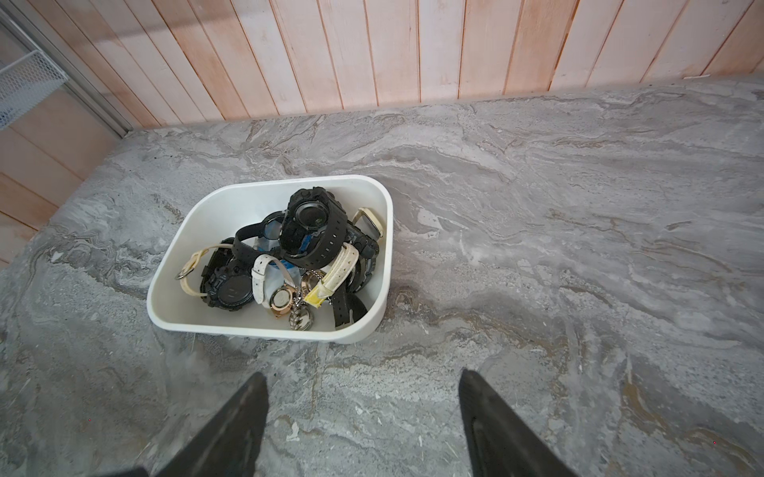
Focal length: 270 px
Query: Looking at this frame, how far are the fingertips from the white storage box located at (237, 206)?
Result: 31.6 cm
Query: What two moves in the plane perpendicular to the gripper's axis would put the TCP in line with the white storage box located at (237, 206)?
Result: 17.1 cm left; 3.6 cm down
